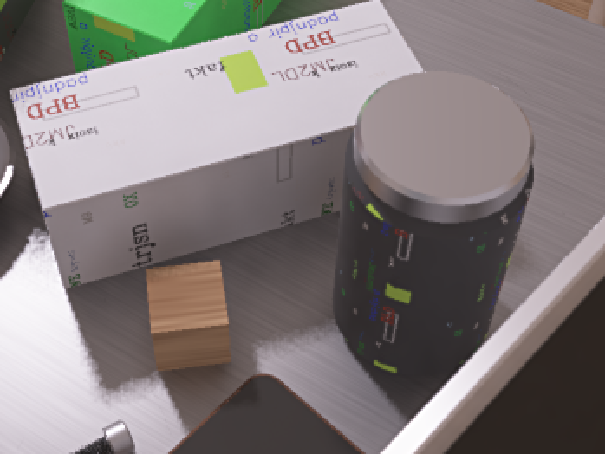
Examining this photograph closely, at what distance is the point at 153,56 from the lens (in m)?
0.550

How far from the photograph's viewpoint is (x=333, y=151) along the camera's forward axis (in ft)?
1.754

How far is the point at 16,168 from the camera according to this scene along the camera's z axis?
59.0 cm

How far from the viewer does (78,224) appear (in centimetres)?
50.7

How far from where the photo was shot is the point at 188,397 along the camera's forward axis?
51.2 centimetres

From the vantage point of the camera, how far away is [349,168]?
445 millimetres

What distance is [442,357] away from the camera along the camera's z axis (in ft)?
1.657

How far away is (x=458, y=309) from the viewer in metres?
0.472
